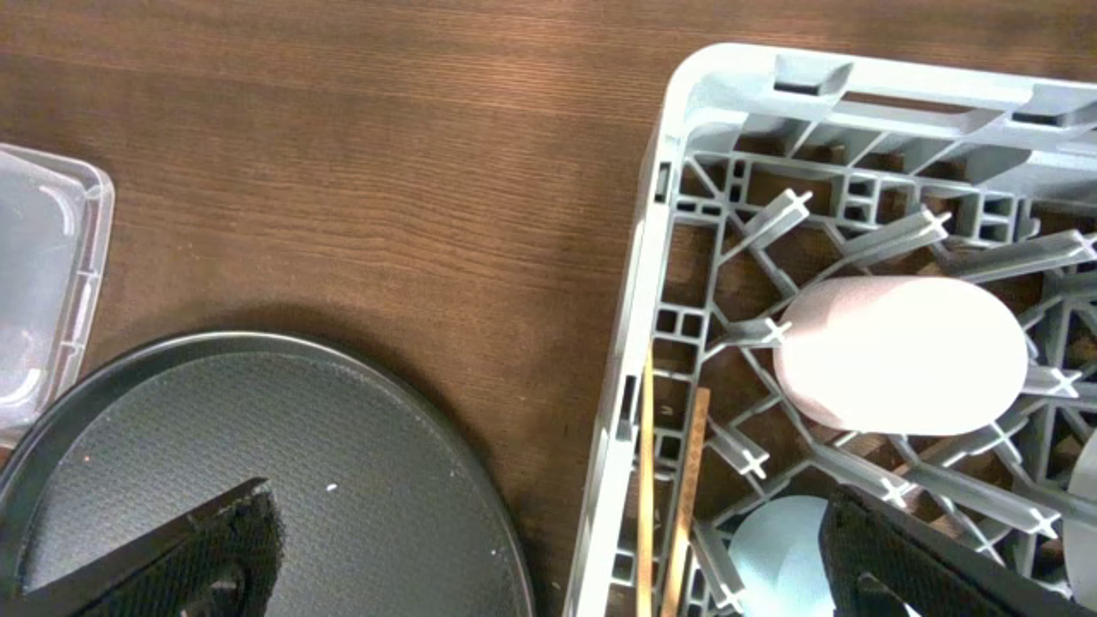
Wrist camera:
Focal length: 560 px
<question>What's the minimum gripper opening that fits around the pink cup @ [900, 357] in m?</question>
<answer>0.063 meters</answer>
